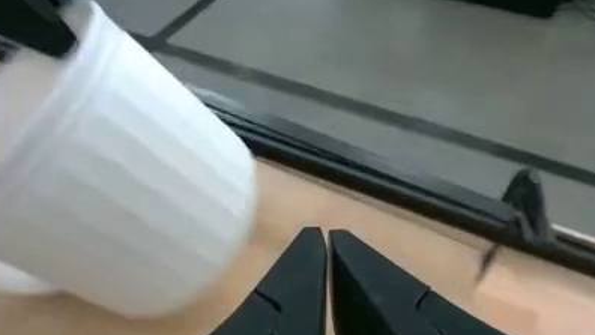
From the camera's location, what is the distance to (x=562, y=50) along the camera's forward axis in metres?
2.293

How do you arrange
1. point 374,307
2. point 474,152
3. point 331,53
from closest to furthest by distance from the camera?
1. point 374,307
2. point 474,152
3. point 331,53

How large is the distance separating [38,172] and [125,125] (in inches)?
1.08

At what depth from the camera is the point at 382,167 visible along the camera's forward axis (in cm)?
46.2

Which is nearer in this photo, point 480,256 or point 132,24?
point 480,256

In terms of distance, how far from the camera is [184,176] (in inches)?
6.46

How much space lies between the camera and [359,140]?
71.25 inches

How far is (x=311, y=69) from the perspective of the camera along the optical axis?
2.091 meters

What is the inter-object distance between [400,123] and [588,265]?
1.505 metres

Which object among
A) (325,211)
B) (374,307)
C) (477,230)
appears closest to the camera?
(374,307)

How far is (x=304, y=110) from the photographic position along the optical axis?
6.274 feet

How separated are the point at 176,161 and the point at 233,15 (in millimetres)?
2338

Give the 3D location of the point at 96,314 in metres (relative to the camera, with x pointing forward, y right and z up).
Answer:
(0.207, -0.085, -0.063)

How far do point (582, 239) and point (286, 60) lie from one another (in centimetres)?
181.9

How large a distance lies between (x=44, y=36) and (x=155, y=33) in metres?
2.260

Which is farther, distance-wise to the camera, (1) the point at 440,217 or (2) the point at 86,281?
(1) the point at 440,217

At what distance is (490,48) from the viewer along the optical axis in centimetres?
226.2

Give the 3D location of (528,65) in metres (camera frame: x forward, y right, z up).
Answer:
(2.186, 1.026, 0.455)

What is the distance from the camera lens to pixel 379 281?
0.262 ft

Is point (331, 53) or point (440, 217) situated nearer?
point (440, 217)

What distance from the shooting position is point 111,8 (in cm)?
241.7

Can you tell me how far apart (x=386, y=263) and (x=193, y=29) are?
232.7 centimetres

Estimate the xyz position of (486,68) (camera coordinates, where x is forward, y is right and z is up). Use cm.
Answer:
(215.3, 82.5, 43.5)
